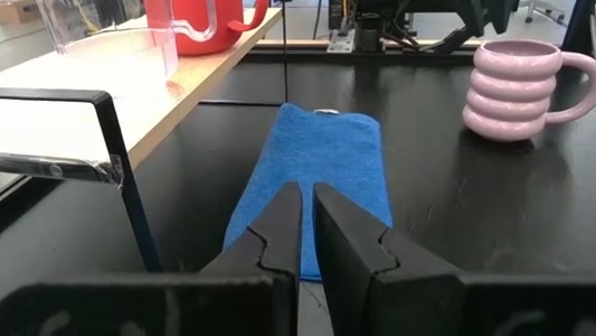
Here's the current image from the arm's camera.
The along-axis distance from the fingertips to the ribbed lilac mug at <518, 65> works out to 296 mm.
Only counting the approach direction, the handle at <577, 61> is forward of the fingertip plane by 308 mm.
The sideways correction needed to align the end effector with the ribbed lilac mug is 254 mm right.
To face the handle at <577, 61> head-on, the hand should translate 327 mm right and 0 mm up.
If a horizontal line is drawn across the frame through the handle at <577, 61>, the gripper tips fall below it.
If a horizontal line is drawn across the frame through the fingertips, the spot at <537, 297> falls below it.
